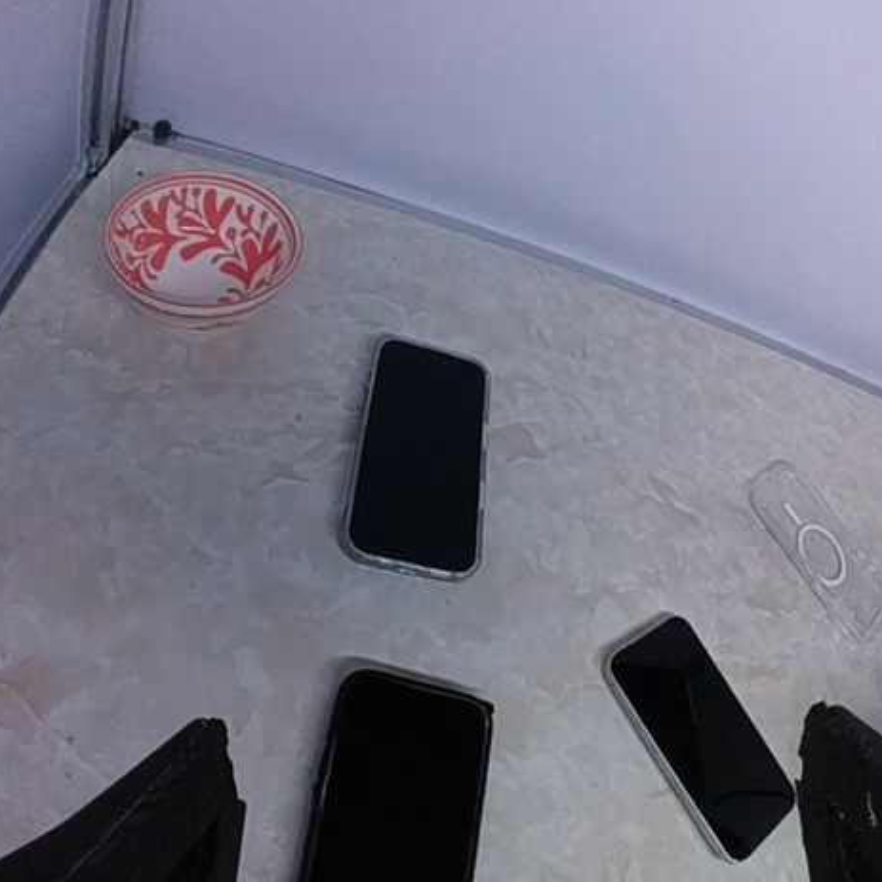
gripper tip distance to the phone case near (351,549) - 25 centimetres.
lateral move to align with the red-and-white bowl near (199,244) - Left 19 centimetres.
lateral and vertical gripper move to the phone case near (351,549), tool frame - Left 8 centimetres and down 11 centimetres.
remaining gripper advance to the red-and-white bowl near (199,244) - 33 centimetres.
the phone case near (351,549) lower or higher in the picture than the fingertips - Higher.
